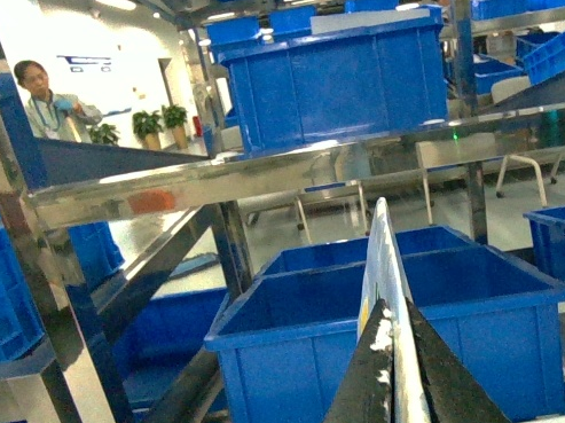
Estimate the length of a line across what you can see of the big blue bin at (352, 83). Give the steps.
Real size ≈ 32.6 cm
Edges: (233, 102), (441, 69)
Apparent size = sqrt((441 - 233)^2 + (102 - 69)^2) = 211 px
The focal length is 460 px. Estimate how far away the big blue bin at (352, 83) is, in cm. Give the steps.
Depth = focal length * real size / apparent size = 460 * 32.6 / 211 = 71.1 cm
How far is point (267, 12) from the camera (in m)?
1.077
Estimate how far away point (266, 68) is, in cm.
71.4
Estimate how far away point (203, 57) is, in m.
1.091
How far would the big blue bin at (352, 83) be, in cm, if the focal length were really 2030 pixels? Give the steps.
Depth = focal length * real size / apparent size = 2030 * 32.6 / 211 = 313.6 cm
